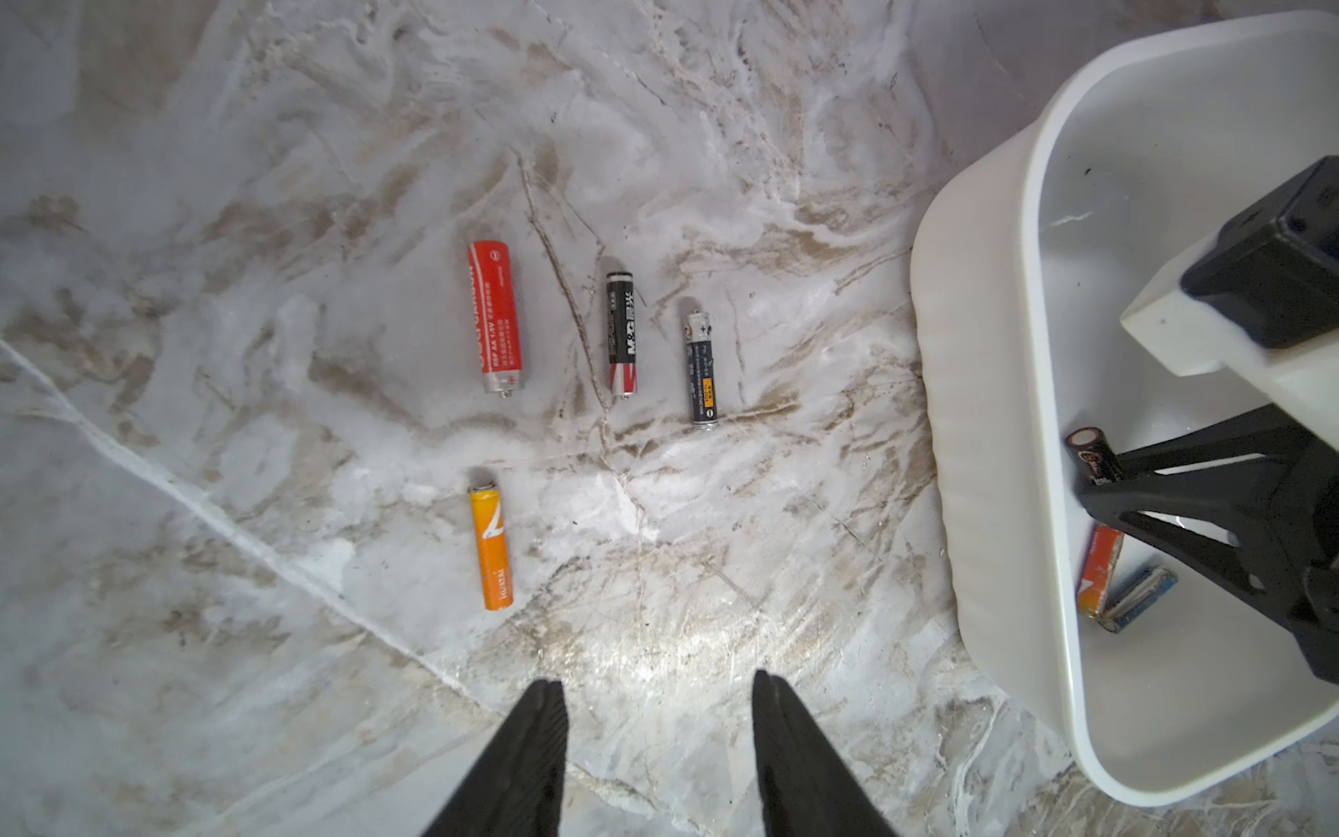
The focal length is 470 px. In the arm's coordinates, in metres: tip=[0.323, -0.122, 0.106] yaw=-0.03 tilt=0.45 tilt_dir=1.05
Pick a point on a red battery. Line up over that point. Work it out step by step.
Red battery: at (494, 319)
Going straight down, the gripper lands at: (608, 552)
Gap right in the image ≈ -0.040 m
Gap up in the image ≈ 0.083 m
Image right, in the arm's axes = (cos(yaw), sin(yaw)) = (cos(-0.03), sin(-0.03)) = (1.000, -0.030)
Image up, in the arm's axes = (-sin(yaw), cos(yaw)) = (0.030, 1.000)
Move = gap right × image right + gap up × image up = -0.040 × (1.000, -0.030) + 0.083 × (0.030, 1.000) = (-0.038, 0.084) m
Goal = tip + move = (0.323, -0.122) + (-0.038, 0.084) = (0.285, -0.038) m
Length of the move = √((-0.038)² + 0.084²) = 0.092 m
Already lined up (within 0.02 m)? 0.092 ≥ 0.02, so no
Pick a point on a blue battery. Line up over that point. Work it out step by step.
Blue battery: at (1141, 597)
Going straight down, the gripper lands at: (608, 552)
Gap right in the image ≈ 0.268 m
Gap up in the image ≈ -0.036 m
Image right, in the arm's axes = (cos(yaw), sin(yaw)) = (cos(-0.03), sin(-0.03)) = (1.000, -0.030)
Image up, in the arm's axes = (-sin(yaw), cos(yaw)) = (0.030, 1.000)
Move = gap right × image right + gap up × image up = 0.268 × (1.000, -0.030) + (-0.036) × (0.030, 1.000) = (0.267, -0.044) m
Goal = tip + move = (0.323, -0.122) + (0.267, -0.044) = (0.590, -0.166) m
Length of the move = √(0.267² + (-0.044)²) = 0.271 m
Already lined up (within 0.02 m)? 0.271 ≥ 0.02, so no
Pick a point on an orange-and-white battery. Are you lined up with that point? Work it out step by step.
Orange-and-white battery: at (1102, 567)
Going straight down, the gripper lands at: (608, 552)
Gap right in the image ≈ 0.241 m
Gap up in the image ≈ -0.020 m
Image right, in the arm's axes = (cos(yaw), sin(yaw)) = (cos(-0.03), sin(-0.03)) = (1.000, -0.030)
Image up, in the arm's axes = (-sin(yaw), cos(yaw)) = (0.030, 1.000)
Move = gap right × image right + gap up × image up = 0.241 × (1.000, -0.030) + (-0.020) × (0.030, 1.000) = (0.240, -0.027) m
Goal = tip + move = (0.323, -0.122) + (0.240, -0.027) = (0.563, -0.149) m
Length of the move = √(0.240² + (-0.027)²) = 0.242 m
Lined up (within 0.02 m)? 0.242 ≥ 0.02, so no
